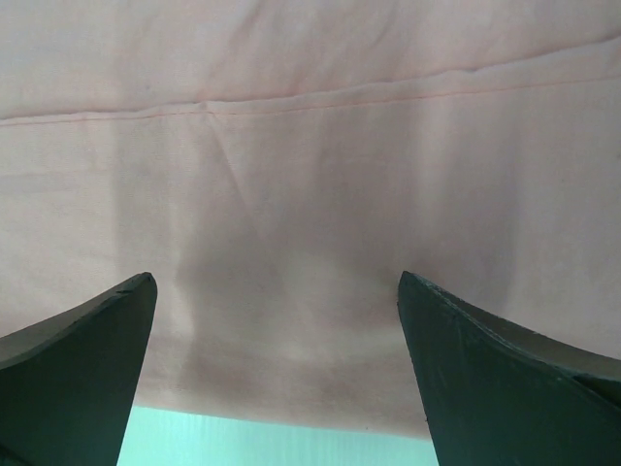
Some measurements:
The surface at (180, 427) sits 17.1 centimeters from the camera.
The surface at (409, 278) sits 14.4 centimeters from the camera.
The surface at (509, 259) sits 15.0 centimeters from the camera.
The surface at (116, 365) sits 11.0 centimeters from the camera.
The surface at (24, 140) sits 17.3 centimeters from the camera.
